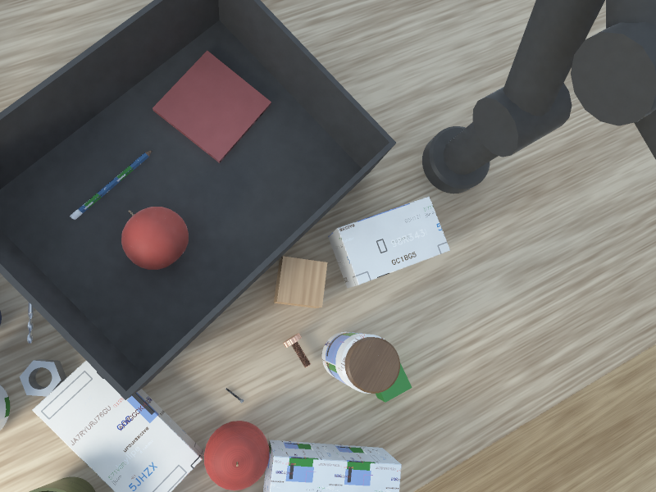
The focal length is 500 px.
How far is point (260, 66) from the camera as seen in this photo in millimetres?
693

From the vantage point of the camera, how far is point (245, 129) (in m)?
0.667

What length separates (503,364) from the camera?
69.7cm

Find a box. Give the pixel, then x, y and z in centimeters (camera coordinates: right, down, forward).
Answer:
[119, 434], at (-23.4, 21.1, 56.4)

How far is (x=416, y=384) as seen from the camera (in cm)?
67.1

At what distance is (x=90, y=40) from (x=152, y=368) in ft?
1.453

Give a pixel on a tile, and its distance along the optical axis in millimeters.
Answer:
(212, 107), 664 millimeters

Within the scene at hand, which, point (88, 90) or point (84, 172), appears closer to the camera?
point (88, 90)

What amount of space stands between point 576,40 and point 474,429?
1.603ft

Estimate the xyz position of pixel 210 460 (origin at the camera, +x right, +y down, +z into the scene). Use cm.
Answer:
(-13.1, 23.8, 55.9)

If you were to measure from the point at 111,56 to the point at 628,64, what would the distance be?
1.681 feet

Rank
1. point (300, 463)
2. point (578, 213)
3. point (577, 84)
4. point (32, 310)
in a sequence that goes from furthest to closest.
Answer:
point (578, 213), point (32, 310), point (300, 463), point (577, 84)

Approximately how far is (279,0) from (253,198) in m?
0.293

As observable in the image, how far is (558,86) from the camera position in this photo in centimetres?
48.6

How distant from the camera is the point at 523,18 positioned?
0.785m

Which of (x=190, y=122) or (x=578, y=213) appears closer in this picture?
(x=190, y=122)

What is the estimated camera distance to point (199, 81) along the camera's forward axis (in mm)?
666

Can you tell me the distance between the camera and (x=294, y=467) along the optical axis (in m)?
0.553

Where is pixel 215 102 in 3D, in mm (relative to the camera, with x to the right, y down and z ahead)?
(-149, -190, 665)
